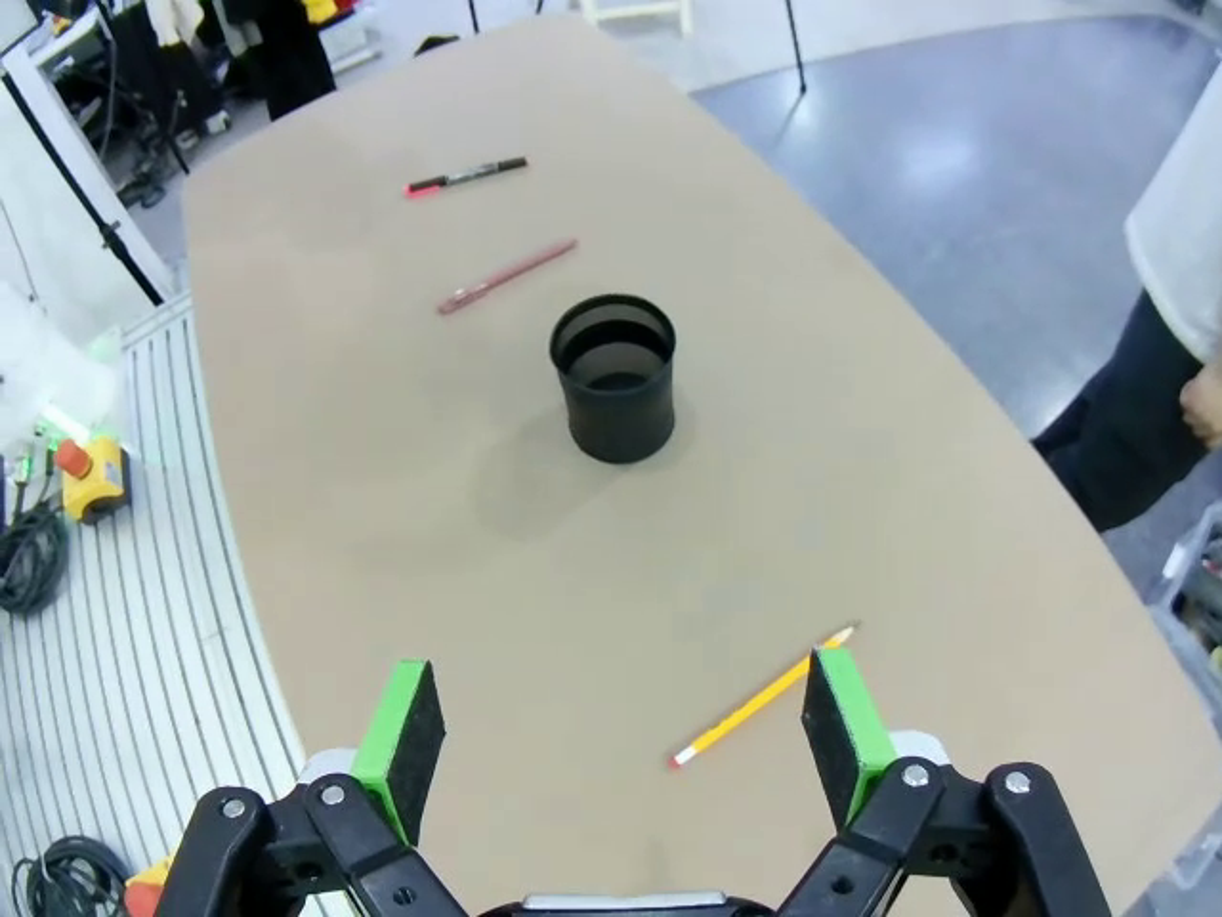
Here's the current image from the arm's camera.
Is the width of the pen holder at (613, 342) above 100 mm?
No
In terms of distance to the camera, which is greater: the black pen at (440, 182) or the pen holder at (613, 342)?
The black pen
Camera-to-yellow pencil at (774, 692) range (mm)?
430 mm
Could you tell me how long the pen holder at (613, 342) is in the real world (mm)?
122 mm
